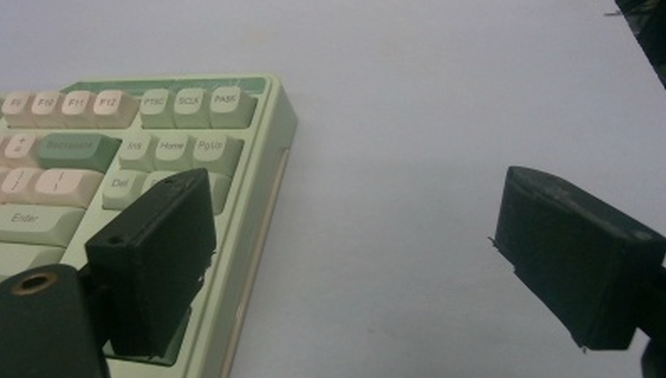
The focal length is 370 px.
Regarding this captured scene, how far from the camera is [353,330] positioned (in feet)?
0.462

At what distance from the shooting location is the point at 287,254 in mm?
163

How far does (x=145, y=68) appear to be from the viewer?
267mm

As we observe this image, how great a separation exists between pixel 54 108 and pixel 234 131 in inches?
3.92

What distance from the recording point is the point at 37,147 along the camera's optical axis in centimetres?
17.7

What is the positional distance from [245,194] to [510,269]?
0.368 ft

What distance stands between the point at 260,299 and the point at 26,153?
135 mm

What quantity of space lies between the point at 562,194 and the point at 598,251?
1.6cm

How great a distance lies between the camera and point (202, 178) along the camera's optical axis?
92mm

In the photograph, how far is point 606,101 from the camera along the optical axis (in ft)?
0.621

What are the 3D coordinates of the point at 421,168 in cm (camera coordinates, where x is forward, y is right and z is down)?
(18.1, 4.4, -1.0)

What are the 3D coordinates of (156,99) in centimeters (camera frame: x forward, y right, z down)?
(17.6, -8.6, -4.3)

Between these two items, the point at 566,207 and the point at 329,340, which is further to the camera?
the point at 329,340

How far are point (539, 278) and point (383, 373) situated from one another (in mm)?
73

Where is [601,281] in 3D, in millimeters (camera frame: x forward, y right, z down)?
(68, 50, 17)

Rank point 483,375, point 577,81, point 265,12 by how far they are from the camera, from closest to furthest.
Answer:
point 483,375 < point 577,81 < point 265,12

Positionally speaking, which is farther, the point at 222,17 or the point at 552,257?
the point at 222,17

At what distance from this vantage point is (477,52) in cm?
22.6

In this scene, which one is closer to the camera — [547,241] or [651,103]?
[547,241]

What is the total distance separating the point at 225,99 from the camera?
0.169 metres

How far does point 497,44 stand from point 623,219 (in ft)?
0.627

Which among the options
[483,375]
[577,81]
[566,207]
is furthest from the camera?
[577,81]

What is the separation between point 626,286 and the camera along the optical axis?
0.217 ft
